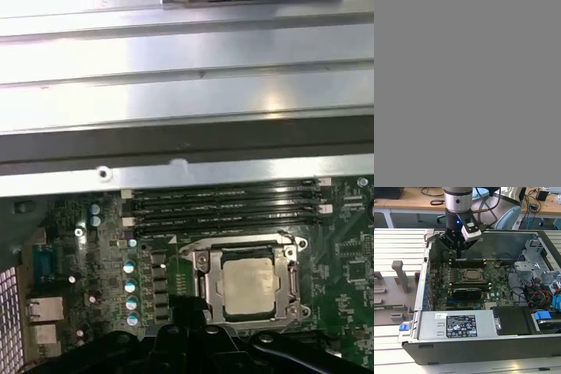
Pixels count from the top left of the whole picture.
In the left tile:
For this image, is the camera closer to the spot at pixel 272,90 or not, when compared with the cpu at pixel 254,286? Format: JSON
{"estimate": false}

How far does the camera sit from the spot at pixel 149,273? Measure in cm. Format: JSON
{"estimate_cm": 24.5}

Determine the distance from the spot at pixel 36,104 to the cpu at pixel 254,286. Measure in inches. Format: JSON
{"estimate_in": 9.4}

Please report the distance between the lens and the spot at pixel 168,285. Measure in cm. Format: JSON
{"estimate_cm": 24.7}

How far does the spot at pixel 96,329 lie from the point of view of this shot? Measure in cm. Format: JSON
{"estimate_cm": 24.1}

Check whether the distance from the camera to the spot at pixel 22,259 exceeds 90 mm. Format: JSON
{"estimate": true}

